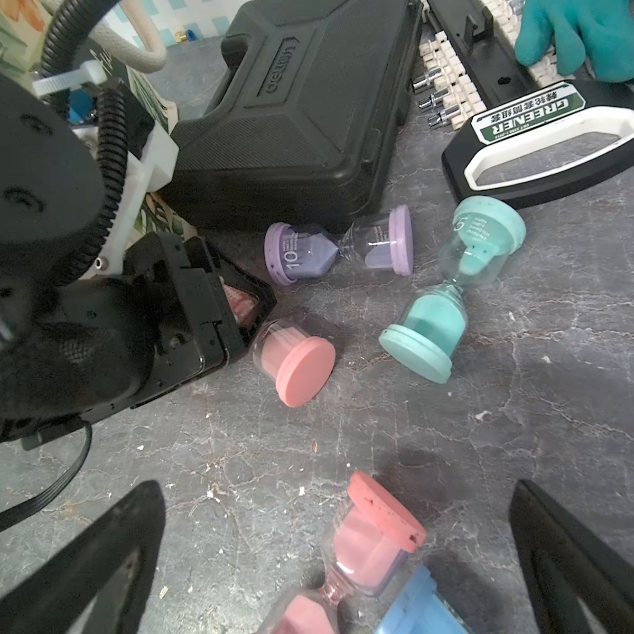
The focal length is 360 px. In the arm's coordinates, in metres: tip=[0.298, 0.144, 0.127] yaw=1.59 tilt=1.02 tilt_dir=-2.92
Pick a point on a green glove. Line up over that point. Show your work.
Green glove: pixel (591, 27)
Going straight down, the gripper lands at: (393, 516)
Gap right in the picture: about 0.168 m
Gap up in the picture: about 0.297 m
Picture right, in the arm's axes = (cos(yaw), sin(yaw)) = (cos(1.59), sin(1.59)) = (-0.019, 1.000)
Picture up, in the arm's axes = (-sin(yaw), cos(yaw)) = (-1.000, -0.019)
Move = gap right * picture right + gap up * picture up = 0.168 * (-0.019, 1.000) + 0.297 * (-1.000, -0.019) = (-0.300, 0.162) m
Goal = tip + move = (0.298, 0.144) + (-0.300, 0.162) = (-0.002, 0.306) m
Length of the move = sqrt((-0.300)^2 + 0.162^2) = 0.341 m
Lined up before the move (within 0.02 m)? 0.341 >= 0.02, so no
